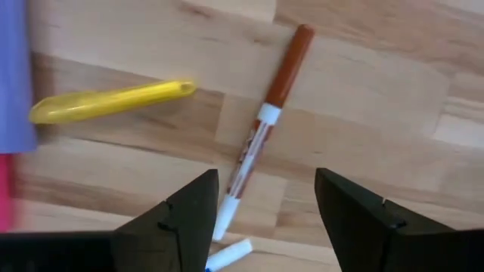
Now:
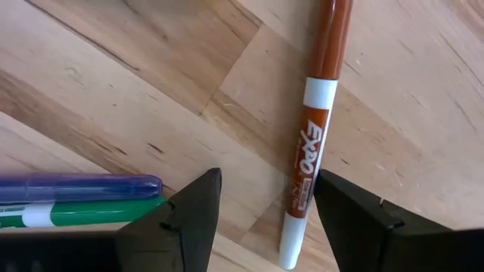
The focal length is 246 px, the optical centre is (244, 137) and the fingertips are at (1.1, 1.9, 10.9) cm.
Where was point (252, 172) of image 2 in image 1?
[261, 186]
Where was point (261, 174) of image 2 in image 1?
[266, 184]
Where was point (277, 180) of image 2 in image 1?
[280, 184]
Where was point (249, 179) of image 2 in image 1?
[260, 191]
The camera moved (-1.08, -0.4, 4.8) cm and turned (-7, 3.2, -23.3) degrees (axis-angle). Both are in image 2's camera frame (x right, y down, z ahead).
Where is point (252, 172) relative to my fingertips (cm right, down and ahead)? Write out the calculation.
In image 1: (261, 186)
Lens distortion: small
With the camera's turn undone = (261, 186) rotated by (7, -3.2, 23.3) degrees = (233, 156)
Parallax in x = 233 - 252 = -19 px
Pixels from centre = 233 - 244 = -11 px
Depth = (focal length · move right - pixels from centre · move ahead) / parallax = (246 · (-1.08) - (-11) · 4.8) / (-19) = (-265.68 - (-52.8)) / (-19) = -212.88 / (-19) = 11.2 cm
Right of the camera = (x - centre x) · depth / focal length = (252 - 244) · 11.2 / 246 = 0.4 cm
Down from the camera = (y - centre y) · depth / focal length = (172 - 137) · 11.2 / 246 = 1.6 cm
Offset = (right, down, depth) - fingertips = (0.4, 1.6, 11.2) - (1.1, 1.9, 10.9) = (-0.7, -0.3, 0.3) cm
Would the fingertips close on that exact spot? yes
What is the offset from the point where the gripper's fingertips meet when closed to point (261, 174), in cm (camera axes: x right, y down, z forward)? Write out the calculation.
In image 1: (266, 184)
Lens distortion: small
With the camera's turn undone = (266, 184) rotated by (7, -3.2, 23.3) degrees = (238, 156)
Parallax in x = 238 - 261 = -23 px
Pixels from centre = 238 - 244 = -6 px
Depth = (focal length · move right - pixels from centre · move ahead) / parallax = (246 · (-1.08) - (-6) · 4.8) / (-23) = (-265.68 - (-28.8)) / (-23) = -236.88 / (-23) = 10.3 cm
Right of the camera = (x - centre x) · depth / focal length = (261 - 244) · 10.3 / 246 = 0.7 cm
Down from the camera = (y - centre y) · depth / focal length = (174 - 137) · 10.3 / 246 = 1.5 cm
Offset = (right, down, depth) - fingertips = (0.7, 1.5, 10.3) - (1.1, 1.9, 10.9) = (-0.4, -0.4, -0.6) cm
Would the fingertips close on that exact spot? yes
